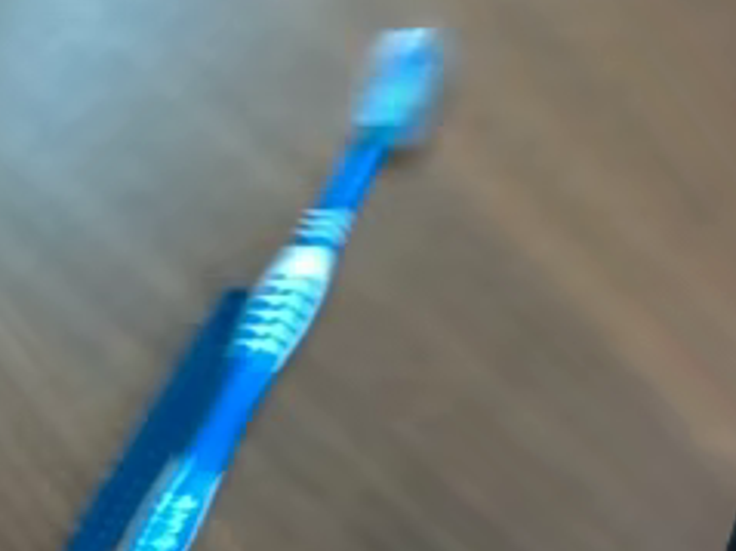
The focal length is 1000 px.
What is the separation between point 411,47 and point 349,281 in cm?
7.5

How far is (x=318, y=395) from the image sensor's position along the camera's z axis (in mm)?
302

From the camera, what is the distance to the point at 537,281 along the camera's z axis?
313mm

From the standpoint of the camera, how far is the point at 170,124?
0.297m

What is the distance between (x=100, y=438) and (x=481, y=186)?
13.7 centimetres

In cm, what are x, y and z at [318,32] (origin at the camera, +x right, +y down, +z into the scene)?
(-1.6, -7.5, 30.5)

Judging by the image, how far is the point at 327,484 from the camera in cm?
30.2

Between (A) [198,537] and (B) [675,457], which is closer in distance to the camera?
(A) [198,537]

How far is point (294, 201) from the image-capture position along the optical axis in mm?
302

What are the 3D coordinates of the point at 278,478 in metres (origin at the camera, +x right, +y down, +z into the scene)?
(-0.027, 0.059, 0.299)

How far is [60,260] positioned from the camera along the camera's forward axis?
29.1 centimetres

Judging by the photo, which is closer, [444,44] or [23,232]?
[23,232]

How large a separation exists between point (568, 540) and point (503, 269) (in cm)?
8.2

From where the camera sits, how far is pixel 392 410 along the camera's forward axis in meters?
0.305

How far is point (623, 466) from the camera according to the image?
31.5 centimetres

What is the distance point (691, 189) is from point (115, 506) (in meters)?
0.199

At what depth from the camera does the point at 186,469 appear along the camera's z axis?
0.292 metres

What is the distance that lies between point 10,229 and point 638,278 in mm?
191

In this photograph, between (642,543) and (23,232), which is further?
(642,543)

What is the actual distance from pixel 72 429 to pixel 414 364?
0.103 m

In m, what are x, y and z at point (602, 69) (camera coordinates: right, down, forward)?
(0.072, -0.065, 0.318)
